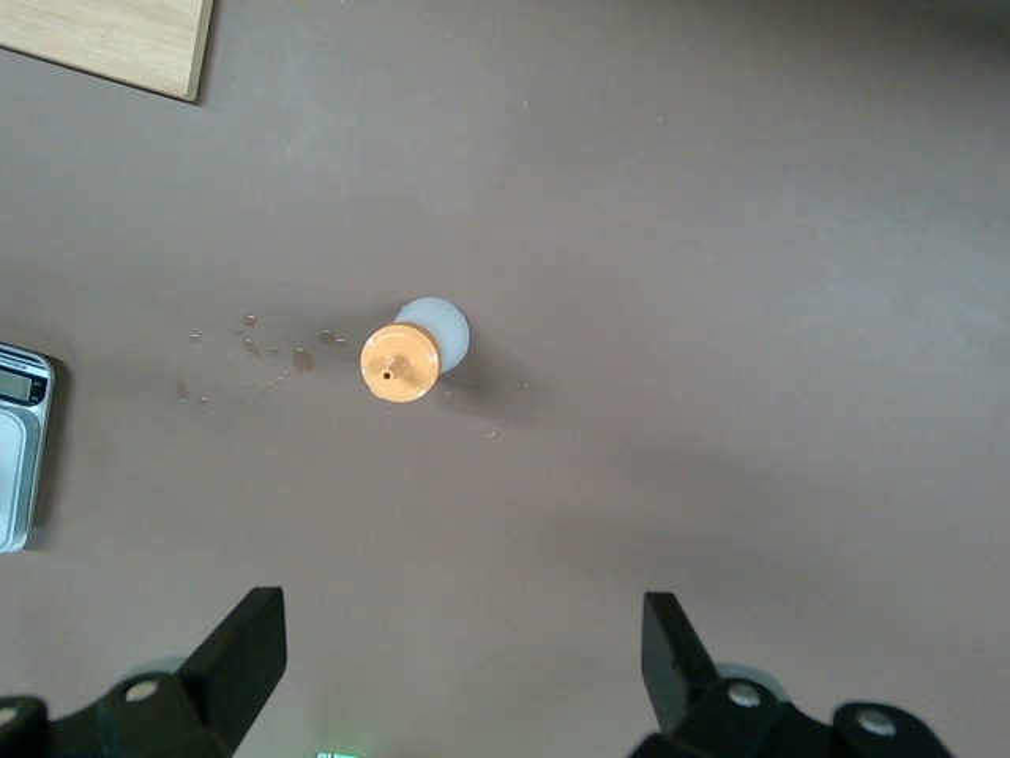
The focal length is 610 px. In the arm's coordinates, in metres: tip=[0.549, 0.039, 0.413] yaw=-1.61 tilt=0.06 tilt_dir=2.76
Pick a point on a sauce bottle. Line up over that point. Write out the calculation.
Sauce bottle: pixel (415, 356)
Spot straight below the gripper: (501, 370)
Offset right in the image ≈ -0.053 m
Offset up in the image ≈ 0.035 m
Image right, in the arm's axes = (cos(yaw), sin(yaw)) = (cos(-1.61), sin(-1.61)) = (-0.039, -0.999)
Image up, in the arm's axes = (-sin(yaw), cos(yaw)) = (0.999, -0.039)
Move = offset right × image right + offset up × image up = -0.053 × (-0.039, -0.999) + 0.035 × (0.999, -0.039) = (0.037, 0.052) m
New position = tip + move = (0.549, 0.039) + (0.037, 0.052) = (0.586, 0.091) m
Length of the move = √(0.037² + 0.052²) = 0.064 m
Lined up before moving (within 0.02 m)? 0.064 ≥ 0.02, so no
